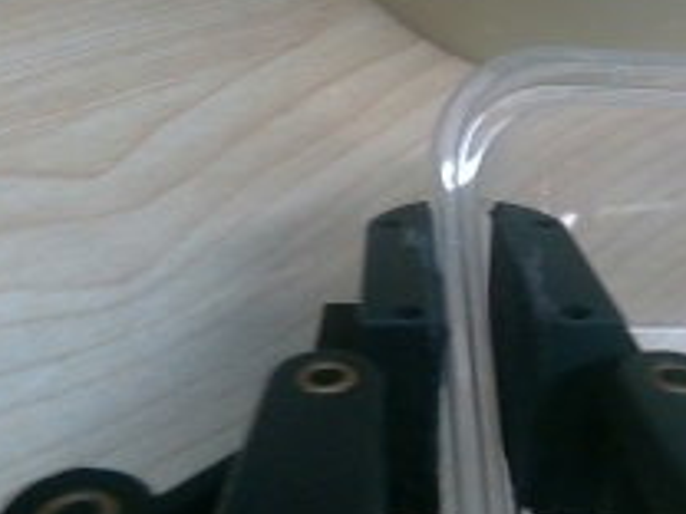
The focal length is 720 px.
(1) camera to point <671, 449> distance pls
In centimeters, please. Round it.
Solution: 6 cm
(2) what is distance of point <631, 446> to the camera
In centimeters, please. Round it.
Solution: 7 cm
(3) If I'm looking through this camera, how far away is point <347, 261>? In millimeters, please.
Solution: 148 mm
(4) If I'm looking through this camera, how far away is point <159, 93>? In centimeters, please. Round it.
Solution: 16 cm
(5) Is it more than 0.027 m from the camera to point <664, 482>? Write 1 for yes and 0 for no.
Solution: 1
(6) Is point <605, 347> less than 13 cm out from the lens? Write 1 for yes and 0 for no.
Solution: 1
